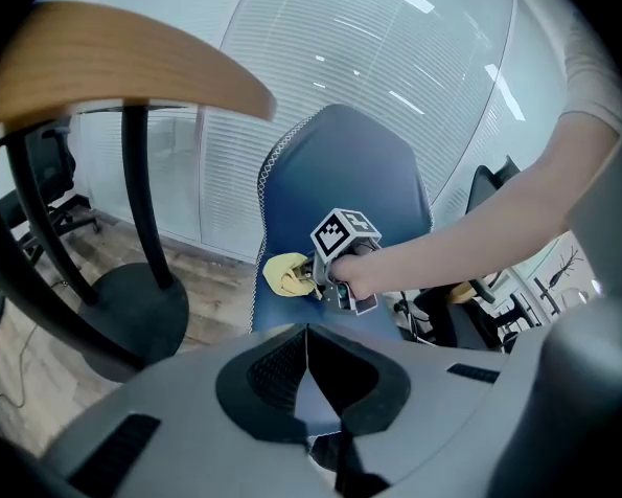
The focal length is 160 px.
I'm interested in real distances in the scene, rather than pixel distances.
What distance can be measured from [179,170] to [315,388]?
929 millimetres

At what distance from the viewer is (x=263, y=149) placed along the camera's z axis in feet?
1.741

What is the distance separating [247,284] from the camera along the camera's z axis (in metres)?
0.775

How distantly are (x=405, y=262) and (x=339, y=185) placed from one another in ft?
0.662

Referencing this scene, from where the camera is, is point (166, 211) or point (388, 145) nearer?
point (388, 145)

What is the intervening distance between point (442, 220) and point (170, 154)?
1.338m

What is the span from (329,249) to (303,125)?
23.4 centimetres

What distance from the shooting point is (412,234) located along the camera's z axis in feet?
1.270

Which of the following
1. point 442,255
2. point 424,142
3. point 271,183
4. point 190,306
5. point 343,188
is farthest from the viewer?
point 190,306

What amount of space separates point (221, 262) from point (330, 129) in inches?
32.48

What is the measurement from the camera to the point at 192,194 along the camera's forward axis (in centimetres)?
62.9

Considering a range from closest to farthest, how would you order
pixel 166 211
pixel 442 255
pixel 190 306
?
pixel 442 255, pixel 190 306, pixel 166 211

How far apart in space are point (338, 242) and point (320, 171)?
153 millimetres

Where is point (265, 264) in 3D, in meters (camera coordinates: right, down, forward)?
(-0.112, 0.037, 0.374)

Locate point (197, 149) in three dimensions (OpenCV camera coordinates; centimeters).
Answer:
(-47.9, -42.4, 50.9)

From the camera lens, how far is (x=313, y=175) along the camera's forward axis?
0.289 m

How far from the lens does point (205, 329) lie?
1.755 feet

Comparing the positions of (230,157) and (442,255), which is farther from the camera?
(230,157)

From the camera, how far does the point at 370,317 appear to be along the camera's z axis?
0.383m

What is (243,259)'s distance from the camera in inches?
33.97

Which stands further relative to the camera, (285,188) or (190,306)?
(190,306)

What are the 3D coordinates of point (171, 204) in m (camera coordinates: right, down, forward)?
(-0.739, -0.237, 0.656)

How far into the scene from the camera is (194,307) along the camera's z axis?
578 millimetres
